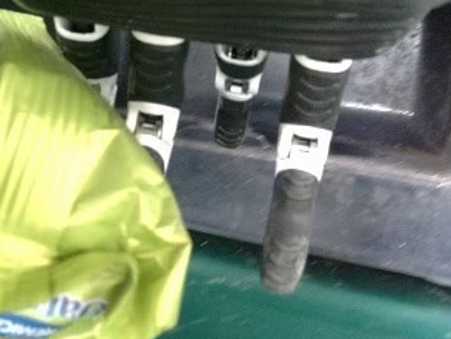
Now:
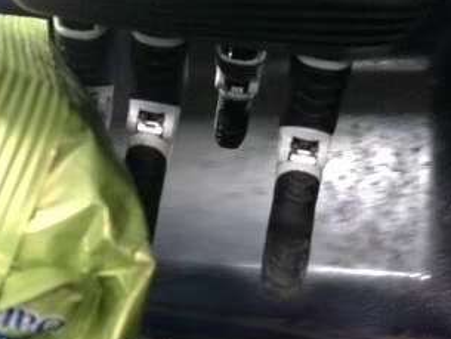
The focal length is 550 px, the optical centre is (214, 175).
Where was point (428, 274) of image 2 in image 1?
[412, 111]
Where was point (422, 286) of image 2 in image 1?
[408, 118]
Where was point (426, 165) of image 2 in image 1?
[418, 45]
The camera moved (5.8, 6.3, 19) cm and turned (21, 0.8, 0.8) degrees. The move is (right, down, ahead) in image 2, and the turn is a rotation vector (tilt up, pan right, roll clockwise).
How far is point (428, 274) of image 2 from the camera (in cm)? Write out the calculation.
Same point in image 1: (412, 111)
Lens distortion: too large to triangulate
Depth by eye ≈ 27.8 cm
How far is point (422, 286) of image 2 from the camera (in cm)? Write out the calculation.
Same point in image 1: (408, 118)
Lens distortion: too large to triangulate
Depth by eye ≈ 27.7 cm
